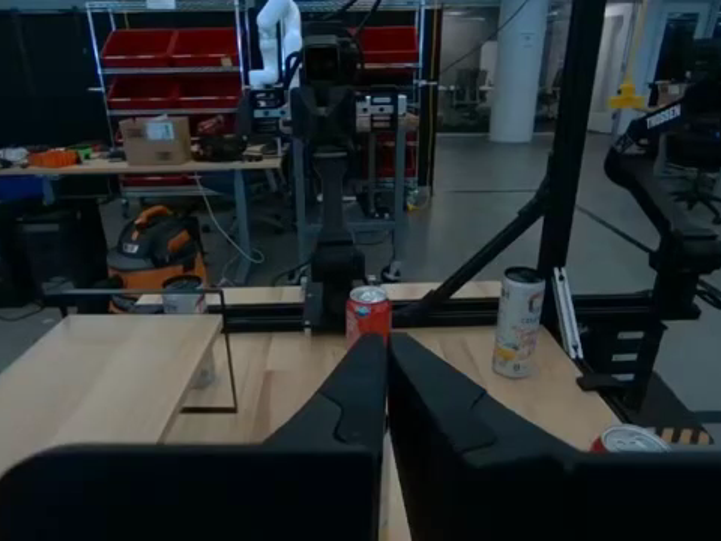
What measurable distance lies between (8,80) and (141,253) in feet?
8.63

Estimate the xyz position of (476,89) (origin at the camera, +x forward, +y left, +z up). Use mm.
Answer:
(5582, -1325, 2063)

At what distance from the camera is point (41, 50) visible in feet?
12.07

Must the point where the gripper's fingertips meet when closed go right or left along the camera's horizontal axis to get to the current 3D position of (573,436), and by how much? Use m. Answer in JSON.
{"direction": "right", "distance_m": 0.256}

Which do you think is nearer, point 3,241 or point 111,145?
point 3,241

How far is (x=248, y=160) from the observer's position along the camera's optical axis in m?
2.73

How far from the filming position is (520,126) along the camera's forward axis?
5528mm

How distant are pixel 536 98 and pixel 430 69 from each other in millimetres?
1821

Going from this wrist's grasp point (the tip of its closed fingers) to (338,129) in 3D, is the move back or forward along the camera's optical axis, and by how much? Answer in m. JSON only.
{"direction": "forward", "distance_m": 0.456}

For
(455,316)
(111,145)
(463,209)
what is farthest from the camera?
(463,209)

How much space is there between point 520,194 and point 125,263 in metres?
3.69

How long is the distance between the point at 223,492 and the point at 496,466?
0.03 m

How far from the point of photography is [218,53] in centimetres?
356.2

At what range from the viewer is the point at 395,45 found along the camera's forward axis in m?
3.73

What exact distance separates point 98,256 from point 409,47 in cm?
269.3

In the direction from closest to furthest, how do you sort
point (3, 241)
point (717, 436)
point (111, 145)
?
point (717, 436) < point (3, 241) < point (111, 145)

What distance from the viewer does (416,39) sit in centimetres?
375.3

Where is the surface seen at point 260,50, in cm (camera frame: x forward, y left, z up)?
(253.0, 52.3, 114.8)

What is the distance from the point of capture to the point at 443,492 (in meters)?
0.07

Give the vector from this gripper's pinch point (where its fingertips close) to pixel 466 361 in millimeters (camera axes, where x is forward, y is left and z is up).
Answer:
(648, -156, -121)

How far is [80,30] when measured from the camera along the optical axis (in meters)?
3.68

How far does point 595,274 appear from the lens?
3117 millimetres

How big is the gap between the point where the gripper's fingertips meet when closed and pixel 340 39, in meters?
0.57

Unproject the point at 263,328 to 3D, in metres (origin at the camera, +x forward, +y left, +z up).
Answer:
(0.849, 0.170, -0.102)

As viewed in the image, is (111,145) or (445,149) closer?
(111,145)

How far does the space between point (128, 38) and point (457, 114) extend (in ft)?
11.69

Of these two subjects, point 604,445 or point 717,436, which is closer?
point 604,445
